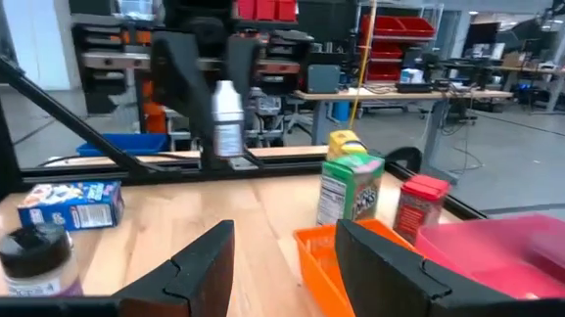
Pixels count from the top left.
[INFO] the orange bin at (315, 239) distance from lens: 36 cm
[INFO] left-right and up-down from the tool axis to the orange bin at (315, 239): right: 6 cm / down: 13 cm
[INFO] lateral correction for the small bottle at (37, 258): left: 16 cm
[INFO] Hand cam up/down from the tool axis for the small bottle at (37, 258): down
[INFO] the small bottle at (37, 258) axial distance ahead of gripper: 9 cm
